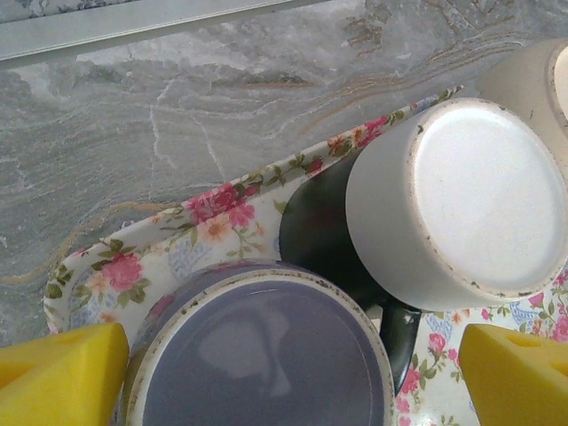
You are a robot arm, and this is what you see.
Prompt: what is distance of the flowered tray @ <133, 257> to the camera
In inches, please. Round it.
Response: From the lens, the flowered tray @ <133, 257> is about 7 inches away.

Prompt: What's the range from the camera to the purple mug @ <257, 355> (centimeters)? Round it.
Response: Looking through the camera, the purple mug @ <257, 355> is about 9 centimeters away.

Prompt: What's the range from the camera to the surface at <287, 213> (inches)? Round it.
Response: The camera sees the surface at <287, 213> at a depth of 7 inches.

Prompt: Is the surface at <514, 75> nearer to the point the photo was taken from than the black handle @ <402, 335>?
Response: no

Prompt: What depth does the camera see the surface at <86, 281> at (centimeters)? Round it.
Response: The distance between the lens and the surface at <86, 281> is 16 centimeters.

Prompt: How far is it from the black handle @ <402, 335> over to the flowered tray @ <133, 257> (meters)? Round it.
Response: The straight-line distance between the black handle @ <402, 335> and the flowered tray @ <133, 257> is 0.13 meters.

